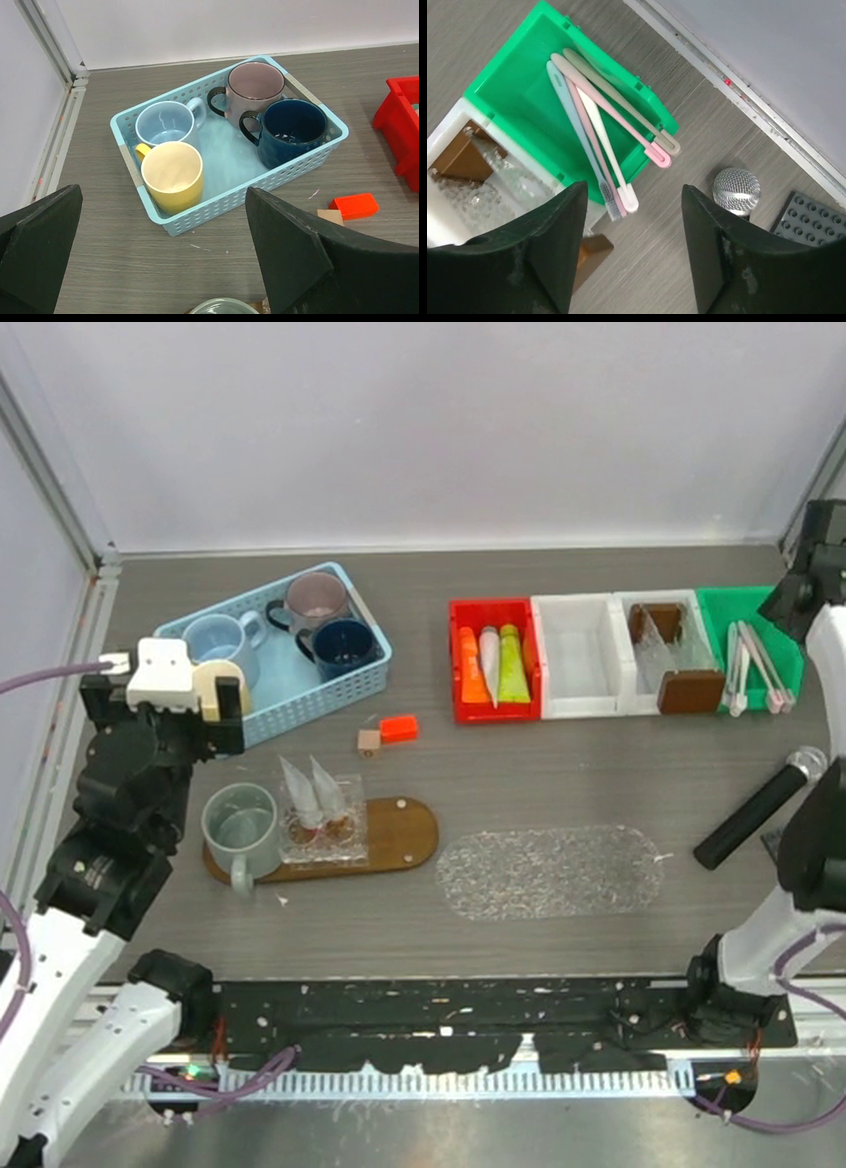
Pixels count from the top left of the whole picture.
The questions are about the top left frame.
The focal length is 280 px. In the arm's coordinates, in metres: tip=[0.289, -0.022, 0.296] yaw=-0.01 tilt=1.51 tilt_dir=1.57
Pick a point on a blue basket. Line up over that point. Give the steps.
Blue basket: pixel (230, 202)
Where the gripper would land: (194, 296)
Offset right in the picture: about 0.061 m
Offset up in the picture: about 0.112 m
Picture right, in the arm's axes = (cos(yaw), sin(yaw)) = (cos(-0.01), sin(-0.01)) = (1.000, -0.010)
Picture up, in the arm's axes = (-sin(yaw), cos(yaw)) = (0.010, 1.000)
Move = offset right * picture right + offset up * picture up = 0.061 * (1.000, -0.010) + 0.112 * (0.010, 1.000) = (0.062, 0.111) m
Target = tip + move = (0.289, -0.022) + (0.062, 0.111) = (0.351, 0.089) m
Length of the move = sqrt(0.062^2 + 0.111^2) = 0.127 m
Lined up before moving (within 0.02 m)? 0.127 >= 0.02, so no
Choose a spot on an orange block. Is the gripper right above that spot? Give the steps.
Orange block: pixel (353, 205)
Where the gripper would land: (194, 296)
Offset right in the picture: about 0.225 m
Offset up in the picture: about 0.099 m
Picture right, in the arm's axes = (cos(yaw), sin(yaw)) = (cos(-0.01), sin(-0.01)) = (1.000, -0.010)
Picture up, in the arm's axes = (-sin(yaw), cos(yaw)) = (0.010, 1.000)
Move = offset right * picture right + offset up * picture up = 0.225 * (1.000, -0.010) + 0.099 * (0.010, 1.000) = (0.226, 0.097) m
Target = tip + move = (0.289, -0.022) + (0.226, 0.097) = (0.515, 0.075) m
Length of the move = sqrt(0.226^2 + 0.097^2) = 0.246 m
Lined up (within 0.02 m)? 0.246 >= 0.02, so no
